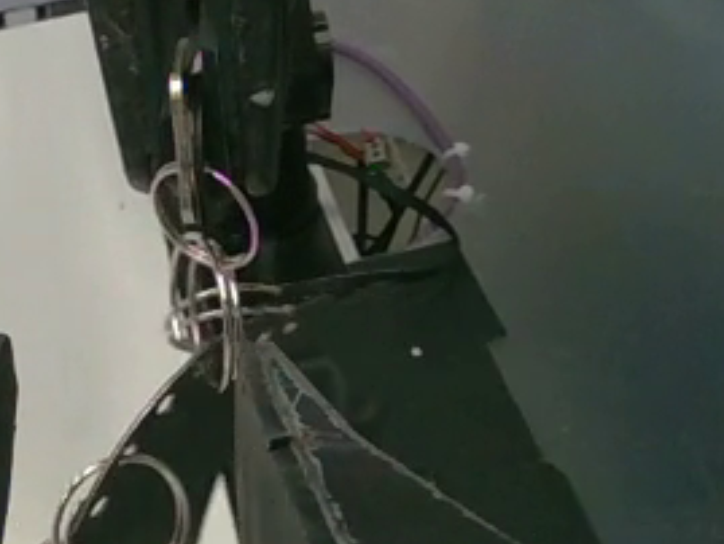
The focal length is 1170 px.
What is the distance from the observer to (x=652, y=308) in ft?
1.82

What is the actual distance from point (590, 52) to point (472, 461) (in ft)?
0.98

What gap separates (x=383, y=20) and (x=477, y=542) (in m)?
0.66

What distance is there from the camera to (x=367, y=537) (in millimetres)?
85

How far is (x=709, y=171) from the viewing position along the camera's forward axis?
0.62m

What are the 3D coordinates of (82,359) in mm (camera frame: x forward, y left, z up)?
(540, 133, -41)

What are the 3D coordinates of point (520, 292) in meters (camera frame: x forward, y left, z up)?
(0.563, -0.071, -0.009)

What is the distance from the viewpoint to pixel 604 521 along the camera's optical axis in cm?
47.7

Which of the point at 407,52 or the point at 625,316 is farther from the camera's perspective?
the point at 407,52

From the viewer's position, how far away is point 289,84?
16.0 cm

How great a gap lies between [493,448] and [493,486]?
1.8 centimetres

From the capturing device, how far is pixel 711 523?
47.8cm

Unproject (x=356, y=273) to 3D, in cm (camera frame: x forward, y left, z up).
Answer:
(56.2, 0.5, 0.0)

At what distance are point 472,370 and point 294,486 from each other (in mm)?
436

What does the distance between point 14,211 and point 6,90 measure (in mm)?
116

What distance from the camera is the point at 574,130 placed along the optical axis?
25.43 inches

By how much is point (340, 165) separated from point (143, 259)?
0.368 ft

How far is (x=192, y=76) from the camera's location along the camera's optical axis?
155 mm

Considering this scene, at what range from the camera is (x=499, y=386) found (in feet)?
1.71
